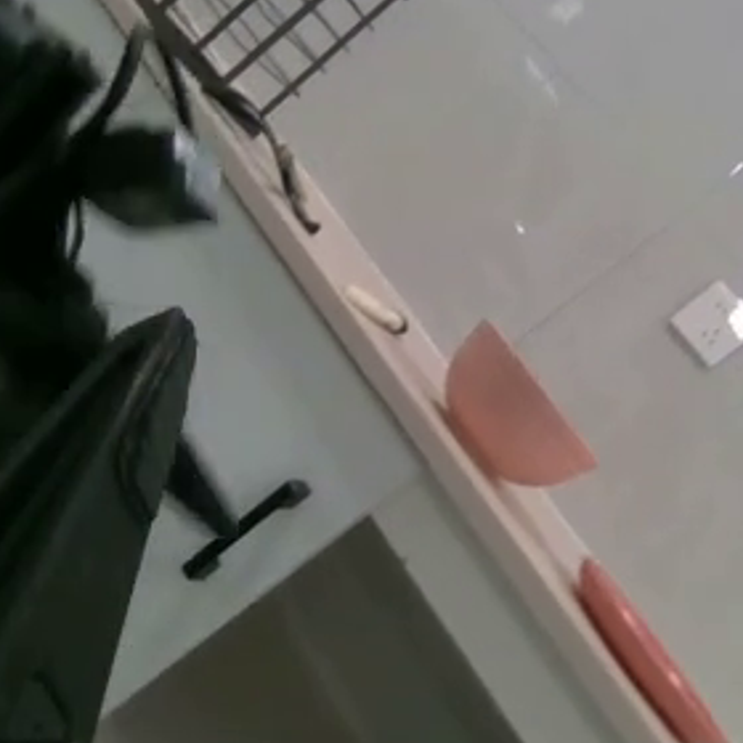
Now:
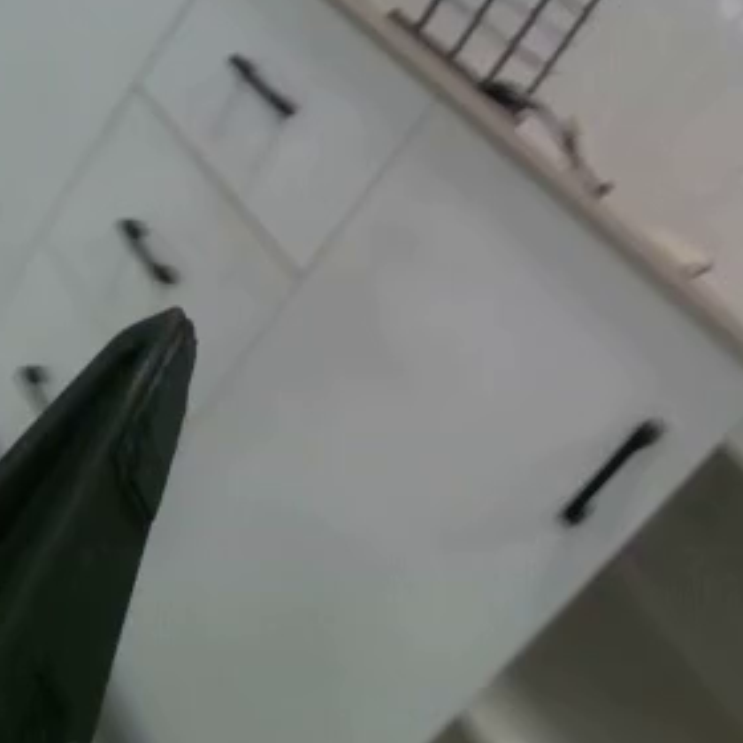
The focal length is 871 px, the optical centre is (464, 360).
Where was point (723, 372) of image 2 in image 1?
[380, 443]
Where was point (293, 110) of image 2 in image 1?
out of view
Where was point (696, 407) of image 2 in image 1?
[348, 474]
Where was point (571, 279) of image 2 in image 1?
[253, 315]
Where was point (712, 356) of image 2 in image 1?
[374, 425]
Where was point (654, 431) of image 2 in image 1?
[296, 494]
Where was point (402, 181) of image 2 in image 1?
hidden
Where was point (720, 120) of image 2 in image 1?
[480, 179]
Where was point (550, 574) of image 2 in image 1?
[163, 628]
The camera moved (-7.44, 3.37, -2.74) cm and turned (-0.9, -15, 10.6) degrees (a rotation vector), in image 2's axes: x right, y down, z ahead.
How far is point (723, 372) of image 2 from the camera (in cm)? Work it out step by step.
Same point in image 1: (380, 443)
Lens distortion: small
With the camera's turn undone = (380, 443) rotated by (0.9, 15, -10.6) degrees = (624, 423)
Parallax in x = 624 - 723 = -99 px
Pixels from centre = 624 - 464 = 160 px
Depth = (focal length * move right - pixels from centre * move ahead) / parallax = (871 * (-7.44) - 160 * (-2.74)) / (-99) = (-6480.24 - (-438.4)) / (-99) = -6041.84 / (-99) = 61.0 cm
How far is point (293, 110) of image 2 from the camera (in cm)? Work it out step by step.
Same point in image 1: out of view, so can't triangulate
Estimated depth ≈ 87.5 cm
